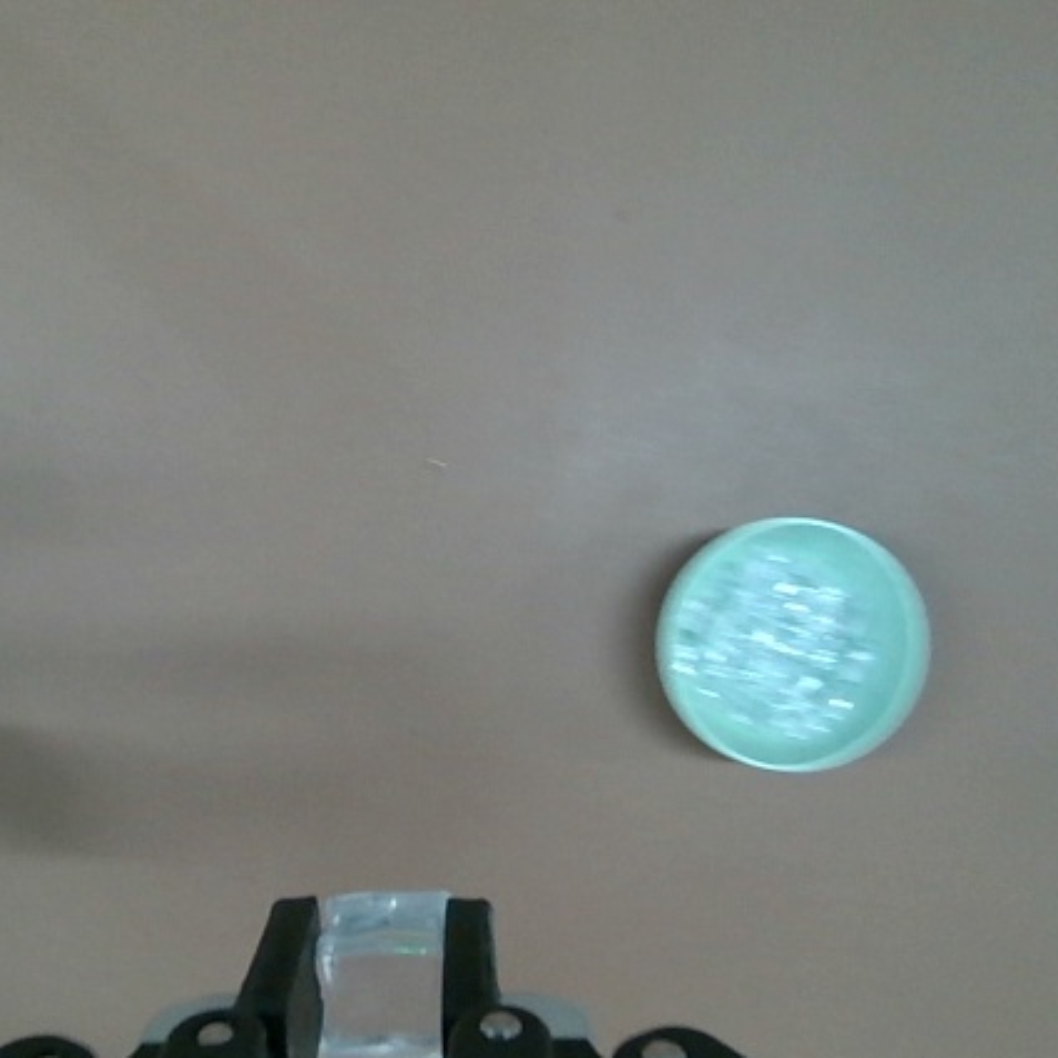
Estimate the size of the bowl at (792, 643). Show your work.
Physical size ≈ 14.4 cm
Edges: (655, 646), (929, 646)
Size in the image = 929 - 655 = 274 px
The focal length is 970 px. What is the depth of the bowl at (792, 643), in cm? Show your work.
Depth = focal length × physical size / size in the image = 970 × 14.4 / 274 = 51.0 cm
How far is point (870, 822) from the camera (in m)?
0.565
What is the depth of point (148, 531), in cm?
57.8
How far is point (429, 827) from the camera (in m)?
0.581
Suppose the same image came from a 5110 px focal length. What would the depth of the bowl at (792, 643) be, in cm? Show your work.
Depth = focal length × physical size / size in the image = 5110 × 14.4 / 274 = 268.6 cm
